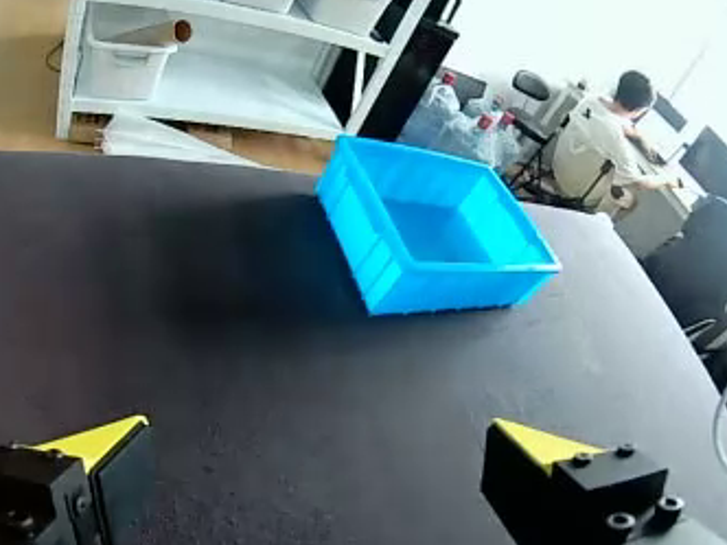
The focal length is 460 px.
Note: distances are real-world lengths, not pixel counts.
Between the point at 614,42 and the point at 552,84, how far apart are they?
0.565 meters

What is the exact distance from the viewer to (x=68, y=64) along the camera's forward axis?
110.6cm

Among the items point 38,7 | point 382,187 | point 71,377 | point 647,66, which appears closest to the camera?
point 71,377

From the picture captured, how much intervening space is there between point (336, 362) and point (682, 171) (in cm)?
274.0

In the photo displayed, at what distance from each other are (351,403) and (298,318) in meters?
0.081

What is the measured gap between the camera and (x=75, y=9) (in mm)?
976

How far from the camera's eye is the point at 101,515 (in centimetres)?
7.1

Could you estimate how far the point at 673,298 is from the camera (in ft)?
5.549

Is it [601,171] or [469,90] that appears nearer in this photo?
[601,171]

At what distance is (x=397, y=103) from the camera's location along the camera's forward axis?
1.864 m

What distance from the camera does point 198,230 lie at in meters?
0.372

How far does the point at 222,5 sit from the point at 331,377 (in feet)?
4.059

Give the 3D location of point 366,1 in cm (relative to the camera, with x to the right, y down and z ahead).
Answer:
(3.0, -89.5, 133.9)

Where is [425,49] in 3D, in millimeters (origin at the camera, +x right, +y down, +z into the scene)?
(265, -882, 1675)

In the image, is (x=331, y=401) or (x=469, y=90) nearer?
(x=331, y=401)

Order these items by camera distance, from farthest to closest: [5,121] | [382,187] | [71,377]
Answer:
[5,121], [382,187], [71,377]

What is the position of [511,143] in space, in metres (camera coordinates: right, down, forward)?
(0.671, -0.569, 1.939)

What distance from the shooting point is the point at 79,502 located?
63 mm

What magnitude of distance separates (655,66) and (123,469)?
3.467 m

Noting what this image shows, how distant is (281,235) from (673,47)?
332.2 cm

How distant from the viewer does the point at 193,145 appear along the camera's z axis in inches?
54.77

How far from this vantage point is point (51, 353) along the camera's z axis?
0.796 ft

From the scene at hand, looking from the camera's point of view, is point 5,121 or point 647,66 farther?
point 647,66
